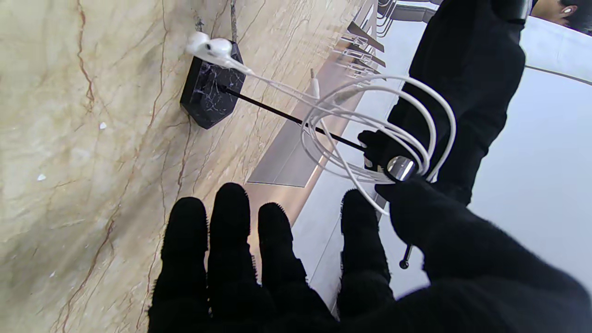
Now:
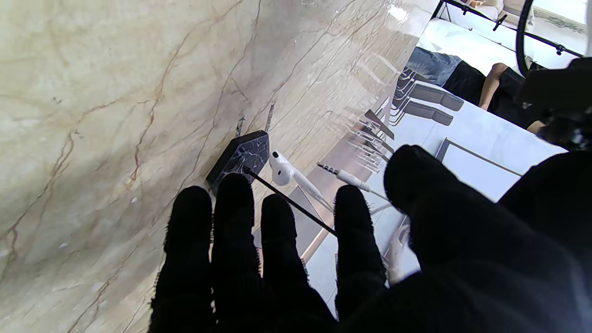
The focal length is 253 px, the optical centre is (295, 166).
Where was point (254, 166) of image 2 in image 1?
[230, 84]
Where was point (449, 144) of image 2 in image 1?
hidden
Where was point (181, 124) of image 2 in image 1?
[123, 26]
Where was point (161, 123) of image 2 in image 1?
[98, 24]
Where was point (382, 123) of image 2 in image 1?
[369, 36]
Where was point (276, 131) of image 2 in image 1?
[247, 43]
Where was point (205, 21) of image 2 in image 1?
out of view
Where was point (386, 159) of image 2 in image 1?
[379, 73]
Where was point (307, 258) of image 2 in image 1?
[313, 184]
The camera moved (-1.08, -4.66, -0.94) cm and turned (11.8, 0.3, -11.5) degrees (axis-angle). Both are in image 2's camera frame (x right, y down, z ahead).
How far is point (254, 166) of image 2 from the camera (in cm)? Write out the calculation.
Match in image 1: (230, 84)
Lens distortion: small
With the camera's turn undone = (230, 84) rotated by (-11.8, -0.3, 11.5) degrees = (244, 128)
Disparity in y = 128 - 166 = -38 px
Pixels from centre = 128 - 166 = -38 px
Depth = (focal length * move down - pixels from centre * move ahead) / disparity = (253 * (-4.66) - (-38) * (-0.94)) / (-38) = (-1178.98 - 35.72) / (-38) = -1214.7 / (-38) = 32.0 cm
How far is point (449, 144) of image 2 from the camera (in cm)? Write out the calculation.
Match in image 1: hidden, so can't triangulate
Depth ~ 102.5 cm
